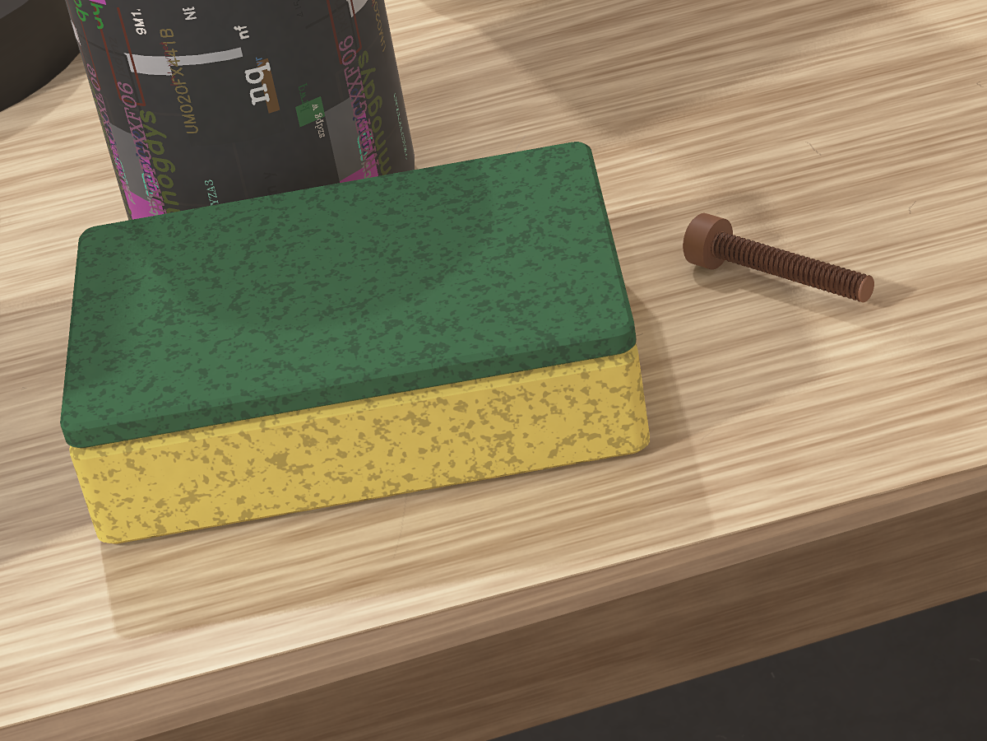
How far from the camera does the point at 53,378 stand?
0.51 metres

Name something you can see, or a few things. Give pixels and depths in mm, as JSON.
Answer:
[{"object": "bolt", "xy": [722, 245], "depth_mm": 495}]

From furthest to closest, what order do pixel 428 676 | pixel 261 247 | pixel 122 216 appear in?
pixel 122 216
pixel 261 247
pixel 428 676

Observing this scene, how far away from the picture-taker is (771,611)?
1.434 feet

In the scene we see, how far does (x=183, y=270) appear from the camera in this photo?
0.47 metres

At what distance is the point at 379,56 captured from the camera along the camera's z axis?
0.51 metres

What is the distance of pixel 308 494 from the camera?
45.0 centimetres

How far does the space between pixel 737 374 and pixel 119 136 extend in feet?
0.49

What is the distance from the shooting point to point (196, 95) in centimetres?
49.3

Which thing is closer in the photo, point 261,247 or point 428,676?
point 428,676

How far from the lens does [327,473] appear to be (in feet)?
1.47

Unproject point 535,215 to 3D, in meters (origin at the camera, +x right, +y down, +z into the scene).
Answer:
(0.009, -0.032, 0.471)

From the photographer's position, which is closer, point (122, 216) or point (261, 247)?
point (261, 247)

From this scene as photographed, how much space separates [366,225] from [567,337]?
0.06 metres

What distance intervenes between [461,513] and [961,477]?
9.6cm

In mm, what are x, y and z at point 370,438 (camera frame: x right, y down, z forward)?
(-24, 13, 444)

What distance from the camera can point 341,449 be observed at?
44.5cm

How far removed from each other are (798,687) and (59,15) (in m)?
0.88
